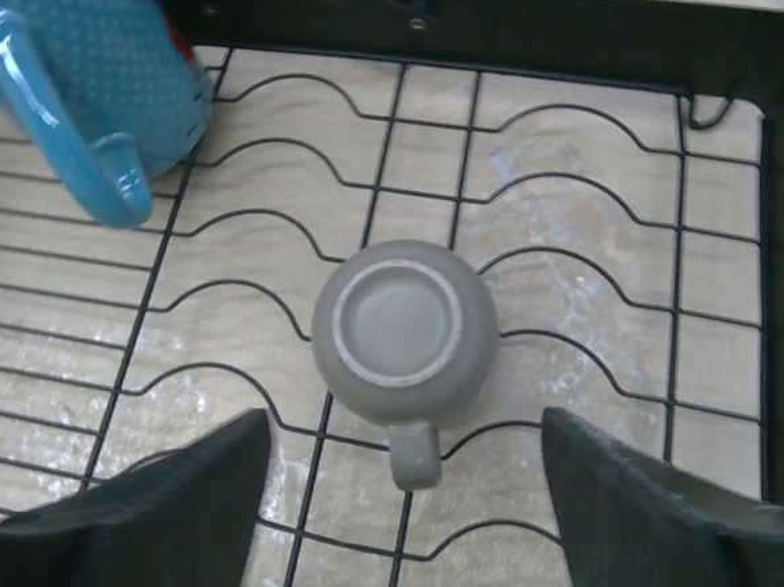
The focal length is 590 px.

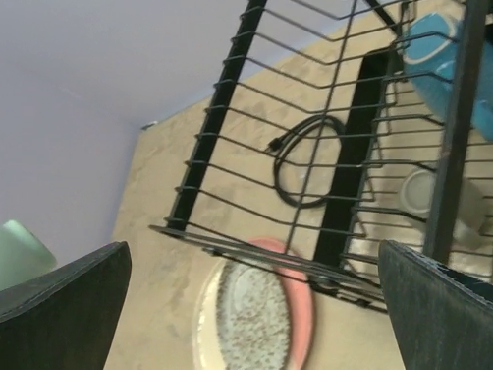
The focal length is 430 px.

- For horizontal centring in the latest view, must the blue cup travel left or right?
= left
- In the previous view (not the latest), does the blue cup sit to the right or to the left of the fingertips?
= left
